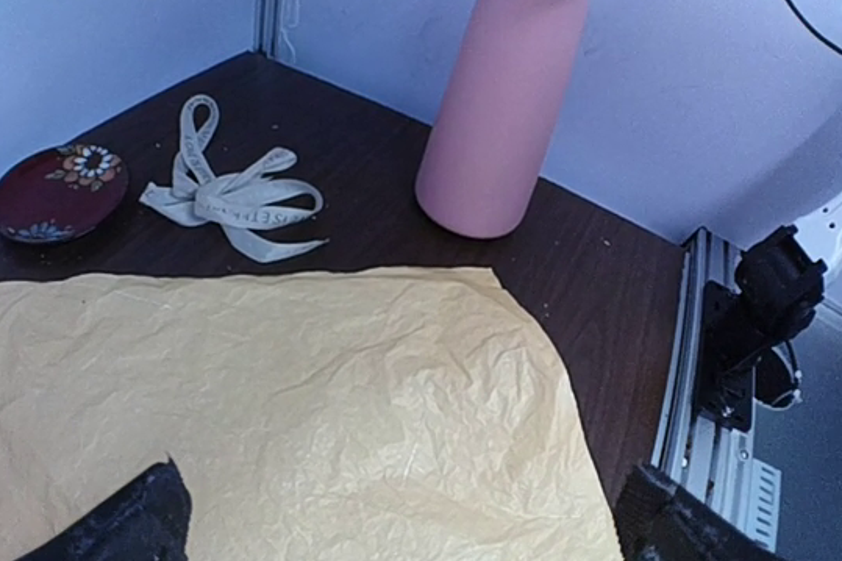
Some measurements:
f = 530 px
Input: Would pushing the cream ribbon at pixel <236, 199> to the left, as seen from the camera, move it toward the pink vase at pixel <494, 105>?
Output: No.
Input: If the pink vase at pixel <494, 105> were stacked directly on top of the cream ribbon at pixel <236, 199>, which way would the pink vase at pixel <494, 105> have to shift sideways in the image: right or left?
Output: Left.
